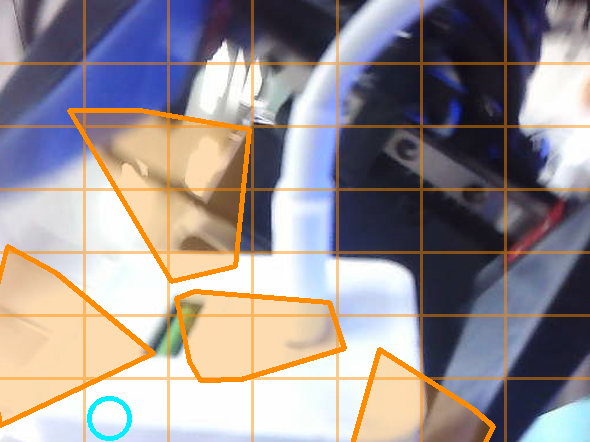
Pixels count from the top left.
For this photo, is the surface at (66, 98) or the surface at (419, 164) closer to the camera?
the surface at (66, 98)
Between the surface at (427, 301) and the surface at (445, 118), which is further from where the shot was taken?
the surface at (427, 301)
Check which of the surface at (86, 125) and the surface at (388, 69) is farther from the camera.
the surface at (388, 69)
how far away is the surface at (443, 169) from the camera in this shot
roughly 6.0 inches
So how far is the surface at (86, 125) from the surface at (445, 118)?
roughly 3.8 inches
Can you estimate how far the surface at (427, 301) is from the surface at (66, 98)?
roughly 16.4 inches
